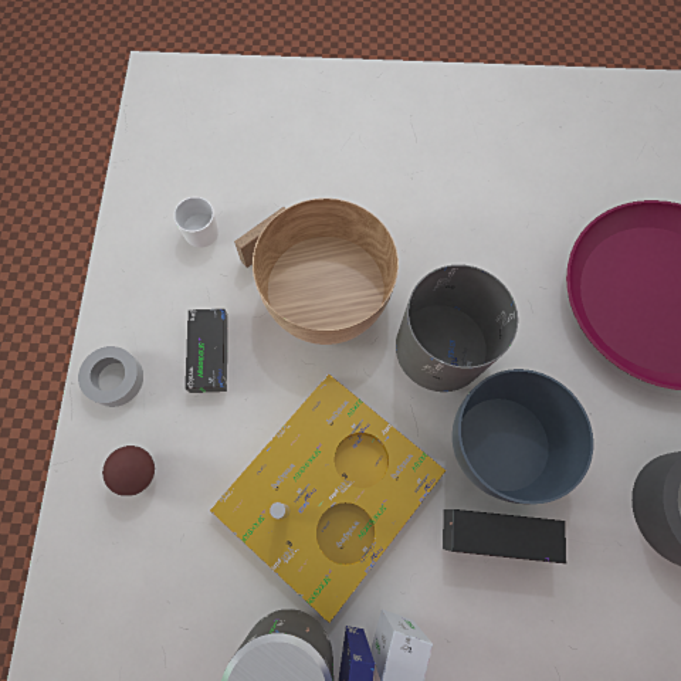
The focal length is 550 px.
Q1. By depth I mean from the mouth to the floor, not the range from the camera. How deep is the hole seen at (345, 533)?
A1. 10 mm

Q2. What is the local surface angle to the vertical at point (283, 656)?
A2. 90°

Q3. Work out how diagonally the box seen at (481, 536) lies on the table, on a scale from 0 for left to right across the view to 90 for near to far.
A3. 5°

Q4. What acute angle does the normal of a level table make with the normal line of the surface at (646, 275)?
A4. 0°

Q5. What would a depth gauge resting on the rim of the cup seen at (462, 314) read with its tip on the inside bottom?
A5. 88 mm

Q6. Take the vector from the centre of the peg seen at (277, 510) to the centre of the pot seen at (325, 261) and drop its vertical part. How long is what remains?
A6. 214 mm

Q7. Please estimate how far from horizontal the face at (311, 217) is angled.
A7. 85°

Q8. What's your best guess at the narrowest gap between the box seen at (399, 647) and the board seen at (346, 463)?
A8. 28 mm

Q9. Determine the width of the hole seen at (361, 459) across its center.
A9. 48 mm

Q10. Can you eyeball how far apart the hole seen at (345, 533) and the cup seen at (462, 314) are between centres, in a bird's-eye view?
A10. 194 mm

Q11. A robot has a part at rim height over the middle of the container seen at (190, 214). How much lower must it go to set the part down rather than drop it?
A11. 28 mm

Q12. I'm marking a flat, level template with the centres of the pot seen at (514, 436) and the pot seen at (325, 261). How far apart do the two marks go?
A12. 221 mm

